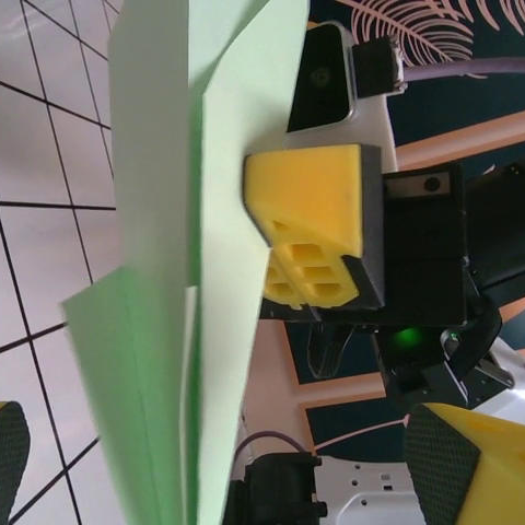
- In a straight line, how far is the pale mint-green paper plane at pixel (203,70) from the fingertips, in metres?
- I'd put it at 0.082 m.
